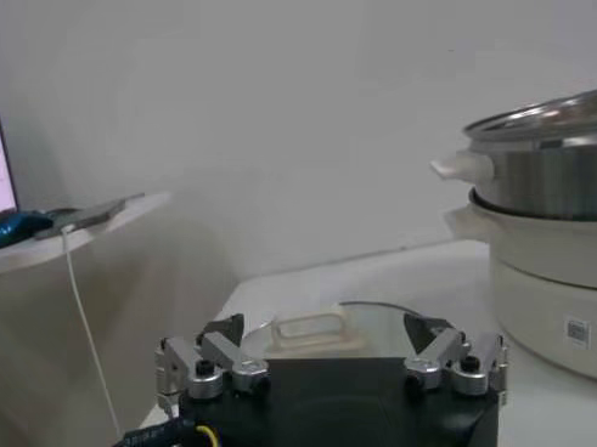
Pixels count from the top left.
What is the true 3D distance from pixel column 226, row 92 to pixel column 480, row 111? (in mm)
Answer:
roughly 441 mm
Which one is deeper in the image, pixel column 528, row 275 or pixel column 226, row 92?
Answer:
pixel column 226, row 92
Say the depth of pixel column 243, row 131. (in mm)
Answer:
roughly 742 mm
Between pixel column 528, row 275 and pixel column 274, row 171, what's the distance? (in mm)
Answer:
roughly 494 mm
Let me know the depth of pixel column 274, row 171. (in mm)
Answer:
roughly 752 mm
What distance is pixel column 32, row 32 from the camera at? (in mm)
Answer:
roughly 764 mm
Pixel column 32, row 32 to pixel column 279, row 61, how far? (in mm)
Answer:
roughly 484 mm
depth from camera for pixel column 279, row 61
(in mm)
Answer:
roughly 702 mm
